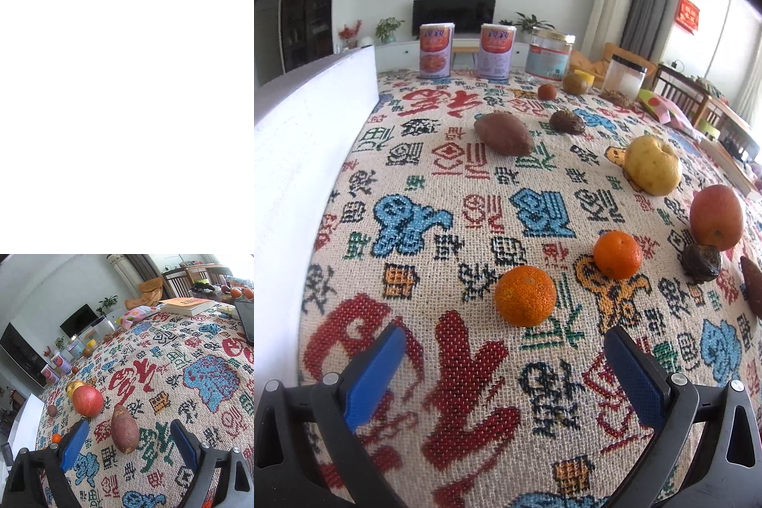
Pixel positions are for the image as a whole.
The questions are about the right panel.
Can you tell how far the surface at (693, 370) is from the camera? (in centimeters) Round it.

I'd say 12 centimeters.

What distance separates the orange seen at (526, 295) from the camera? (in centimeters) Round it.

Its depth is about 11 centimeters.

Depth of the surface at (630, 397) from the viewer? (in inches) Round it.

3 inches from the camera.

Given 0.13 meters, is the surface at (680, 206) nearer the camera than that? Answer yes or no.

No.

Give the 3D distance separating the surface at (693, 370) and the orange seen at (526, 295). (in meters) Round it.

Somewhere around 0.14 meters.

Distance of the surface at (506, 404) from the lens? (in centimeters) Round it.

Maybe 10 centimeters.

